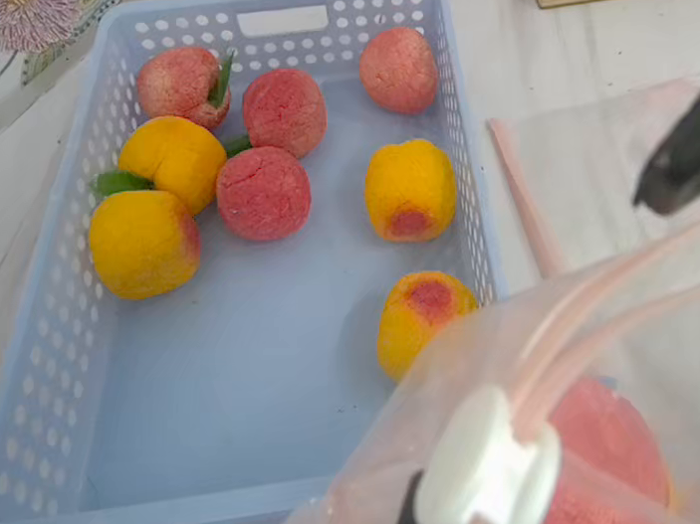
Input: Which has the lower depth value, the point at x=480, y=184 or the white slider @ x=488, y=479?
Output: the white slider @ x=488, y=479
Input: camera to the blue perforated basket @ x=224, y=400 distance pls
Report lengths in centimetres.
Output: about 42.6 cm
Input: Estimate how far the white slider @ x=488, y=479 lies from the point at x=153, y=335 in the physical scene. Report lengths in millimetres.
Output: about 397 mm
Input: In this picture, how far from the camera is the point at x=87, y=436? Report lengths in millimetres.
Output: about 425 mm
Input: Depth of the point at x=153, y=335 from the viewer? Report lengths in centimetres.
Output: about 45.3 cm
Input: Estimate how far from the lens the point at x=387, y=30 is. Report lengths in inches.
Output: about 19.7 in
